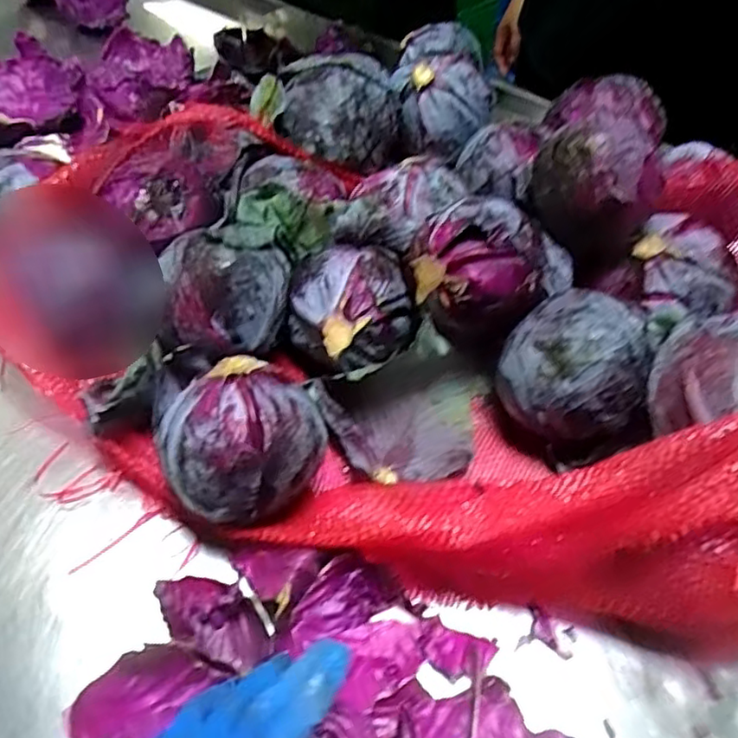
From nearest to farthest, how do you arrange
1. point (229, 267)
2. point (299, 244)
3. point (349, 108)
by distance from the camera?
point (229, 267)
point (299, 244)
point (349, 108)

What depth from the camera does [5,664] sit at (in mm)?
469

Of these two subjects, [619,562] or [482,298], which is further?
[482,298]

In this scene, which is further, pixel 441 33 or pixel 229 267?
pixel 441 33

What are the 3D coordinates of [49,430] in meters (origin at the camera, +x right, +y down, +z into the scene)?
(-0.292, 0.056, 0.577)

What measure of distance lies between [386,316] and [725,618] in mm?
356

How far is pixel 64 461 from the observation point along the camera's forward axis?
21.98 inches

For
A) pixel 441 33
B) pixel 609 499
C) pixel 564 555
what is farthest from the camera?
pixel 441 33

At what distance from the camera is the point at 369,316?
1.885 feet

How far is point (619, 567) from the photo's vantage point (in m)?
0.468

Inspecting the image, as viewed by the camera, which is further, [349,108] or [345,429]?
[349,108]

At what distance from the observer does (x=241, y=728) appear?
1.089ft

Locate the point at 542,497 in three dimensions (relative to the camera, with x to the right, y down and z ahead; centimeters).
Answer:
(12.0, 8.9, 43.5)

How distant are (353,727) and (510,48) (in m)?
1.166

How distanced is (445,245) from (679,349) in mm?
206

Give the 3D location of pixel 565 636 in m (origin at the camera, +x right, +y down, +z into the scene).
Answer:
(0.158, 0.216, 0.508)

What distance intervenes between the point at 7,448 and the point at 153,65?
0.639 meters

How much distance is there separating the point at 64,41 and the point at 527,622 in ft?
3.833

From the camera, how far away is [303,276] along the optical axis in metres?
0.608

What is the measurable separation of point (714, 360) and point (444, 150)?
1.674ft

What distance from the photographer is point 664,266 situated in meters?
0.615

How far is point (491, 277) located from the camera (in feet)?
1.775

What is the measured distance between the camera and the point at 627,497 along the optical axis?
0.419m
